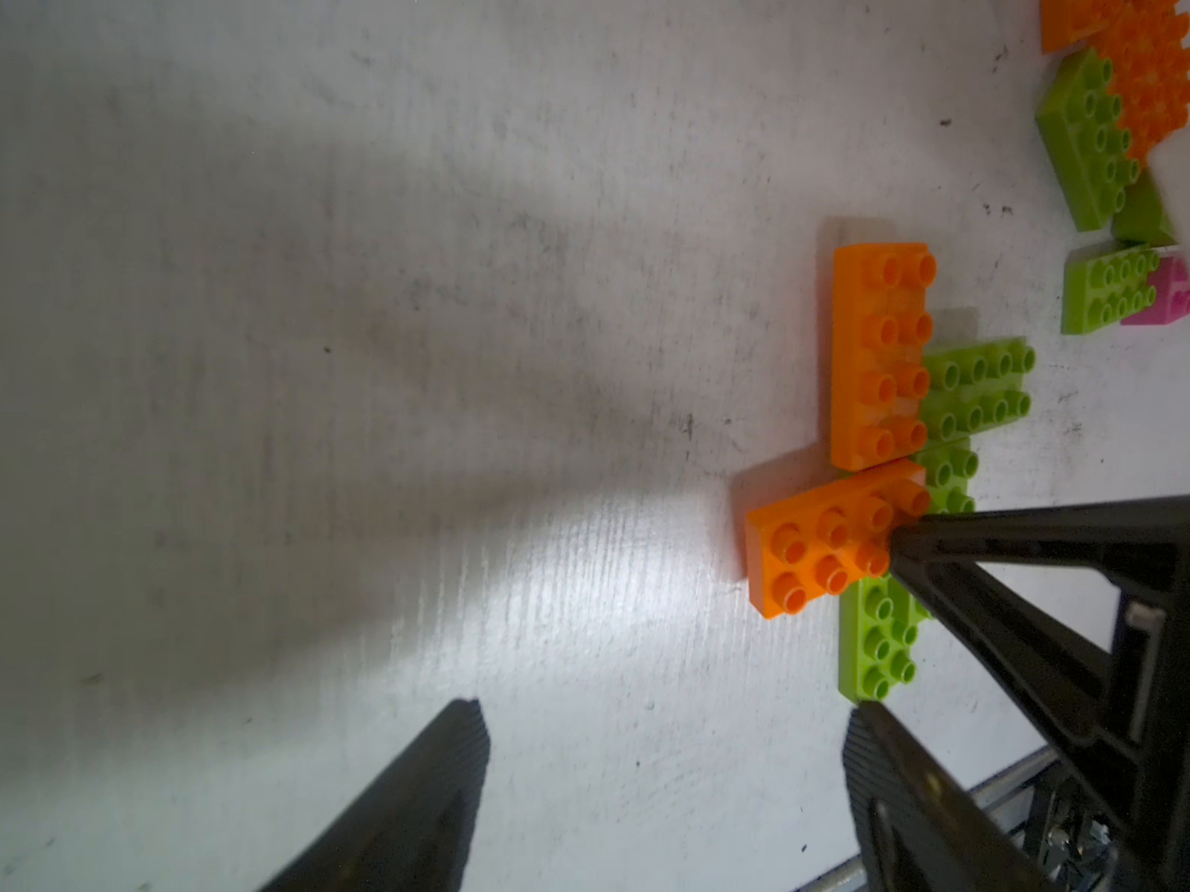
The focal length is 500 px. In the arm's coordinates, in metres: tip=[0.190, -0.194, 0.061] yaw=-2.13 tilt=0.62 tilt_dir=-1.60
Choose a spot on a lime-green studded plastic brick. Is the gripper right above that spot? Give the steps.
Lime-green studded plastic brick: pixel (1078, 116)
Spot straight below the gripper: (571, 613)
Gap right in the picture ≈ 0.205 m
Gap up in the picture ≈ 0.152 m
Picture right, in the arm's axes = (cos(yaw), sin(yaw)) = (cos(-2.13), sin(-2.13)) = (-0.531, -0.848)
Picture up, in the arm's axes = (-sin(yaw), cos(yaw)) = (0.848, -0.531)
Move = gap right × picture right + gap up × picture up = 0.205 × (-0.531, -0.848) + 0.152 × (0.848, -0.531) = (0.020, -0.255) m
Goal = tip + move = (0.190, -0.194) + (0.020, -0.255) = (0.210, -0.449) m
Distance to move = √(0.020² + (-0.255)²) = 0.256 m
Lined up (within 0.02 m)? 0.256 ≥ 0.02, so no
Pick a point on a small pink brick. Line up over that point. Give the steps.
Small pink brick: pixel (1177, 289)
Spot straight below the gripper: (571, 613)
Gap right in the picture ≈ 0.311 m
Gap up in the picture ≈ 0.095 m
Picture right, in the arm's axes = (cos(yaw), sin(yaw)) = (cos(-2.13), sin(-2.13)) = (-0.531, -0.848)
Picture up, in the arm's axes = (-sin(yaw), cos(yaw)) = (0.848, -0.531)
Move = gap right × picture right + gap up × picture up = 0.311 × (-0.531, -0.848) + 0.095 × (0.848, -0.531) = (-0.085, -0.314) m
Goal = tip + move = (0.190, -0.194) + (-0.085, -0.314) = (0.105, -0.508) m
Distance to move = √((-0.085)² + (-0.314)²) = 0.325 m
Already lined up (within 0.02 m)? 0.325 ≥ 0.02, so no
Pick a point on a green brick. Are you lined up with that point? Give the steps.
Green brick: pixel (974, 401)
Spot straight below the gripper: (571, 613)
Gap right in the picture ≈ 0.147 m
Gap up in the picture ≈ 0.050 m
Picture right, in the arm's axes = (cos(yaw), sin(yaw)) = (cos(-2.13), sin(-2.13)) = (-0.531, -0.848)
Picture up, in the arm's axes = (-sin(yaw), cos(yaw)) = (0.848, -0.531)
Move = gap right × picture right + gap up × picture up = 0.147 × (-0.531, -0.848) + 0.050 × (0.848, -0.531) = (-0.036, -0.151) m
Goal = tip + move = (0.190, -0.194) + (-0.036, -0.151) = (0.154, -0.345) m
Distance to move = √((-0.036)² + (-0.151)²) = 0.155 m
Lined up (within 0.02 m)? 0.155 ≥ 0.02, so no
